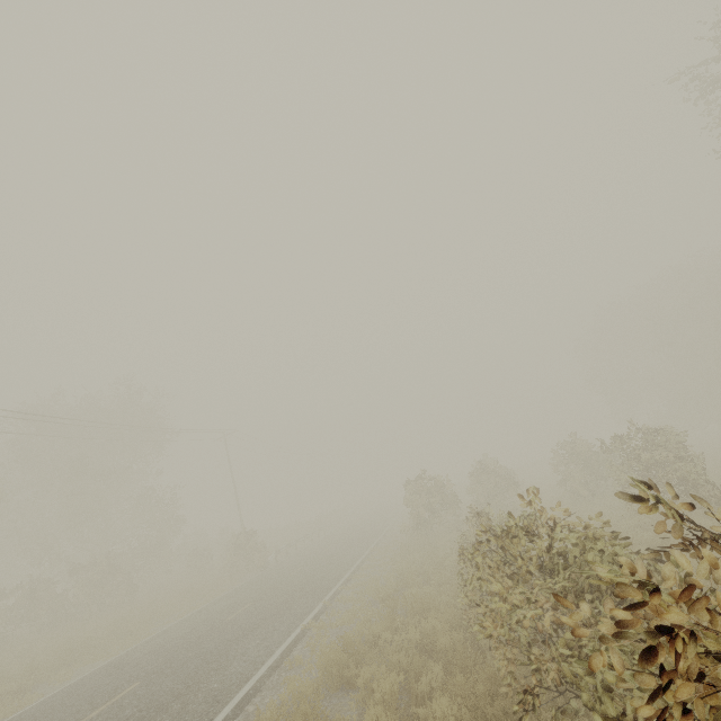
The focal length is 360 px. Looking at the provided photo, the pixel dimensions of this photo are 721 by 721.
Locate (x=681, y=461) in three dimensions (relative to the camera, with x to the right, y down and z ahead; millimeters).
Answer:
(11627, 3658, 13078)

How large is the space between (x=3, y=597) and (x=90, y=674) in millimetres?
15283

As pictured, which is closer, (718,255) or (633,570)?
(633,570)

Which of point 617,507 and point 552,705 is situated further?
point 617,507

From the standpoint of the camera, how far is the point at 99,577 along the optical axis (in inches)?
855

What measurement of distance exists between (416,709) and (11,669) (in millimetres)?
18573

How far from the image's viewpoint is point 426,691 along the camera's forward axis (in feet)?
20.7

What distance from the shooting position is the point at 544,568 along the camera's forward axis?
5023 mm

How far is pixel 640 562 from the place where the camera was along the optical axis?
7.64 feet

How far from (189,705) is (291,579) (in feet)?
34.7

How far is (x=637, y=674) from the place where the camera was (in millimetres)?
1569

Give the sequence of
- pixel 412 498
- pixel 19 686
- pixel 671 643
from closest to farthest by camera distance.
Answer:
1. pixel 671 643
2. pixel 19 686
3. pixel 412 498

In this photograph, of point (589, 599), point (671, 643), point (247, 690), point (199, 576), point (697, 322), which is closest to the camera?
point (671, 643)

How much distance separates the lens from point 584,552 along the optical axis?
4.70 meters

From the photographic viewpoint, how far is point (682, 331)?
111 feet

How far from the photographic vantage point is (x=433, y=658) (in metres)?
7.84

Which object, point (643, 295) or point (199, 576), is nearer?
point (199, 576)

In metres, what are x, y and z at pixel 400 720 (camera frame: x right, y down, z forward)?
(0.66, 5.94, 5.95)

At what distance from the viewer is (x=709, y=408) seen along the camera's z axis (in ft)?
112

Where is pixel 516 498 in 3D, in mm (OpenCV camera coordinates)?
(11483, 10156, 26531)
